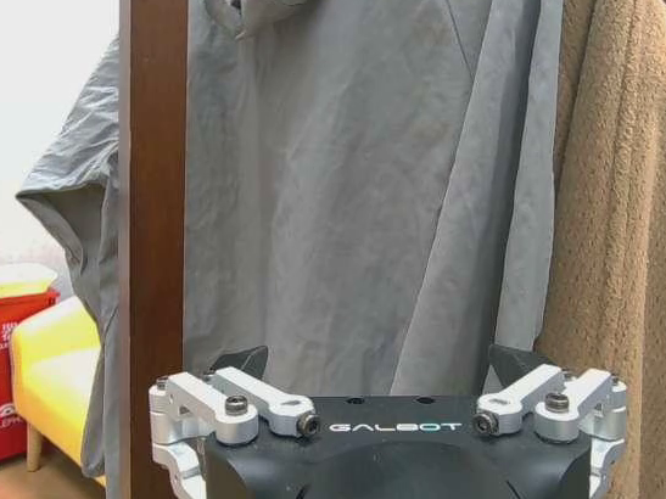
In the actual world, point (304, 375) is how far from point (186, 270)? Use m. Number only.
0.164
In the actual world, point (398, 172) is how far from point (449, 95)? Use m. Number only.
0.049
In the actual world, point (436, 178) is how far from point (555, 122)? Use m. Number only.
0.069
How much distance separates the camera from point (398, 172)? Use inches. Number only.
10.5
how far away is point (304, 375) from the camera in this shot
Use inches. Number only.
11.4
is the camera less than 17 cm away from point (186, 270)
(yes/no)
No
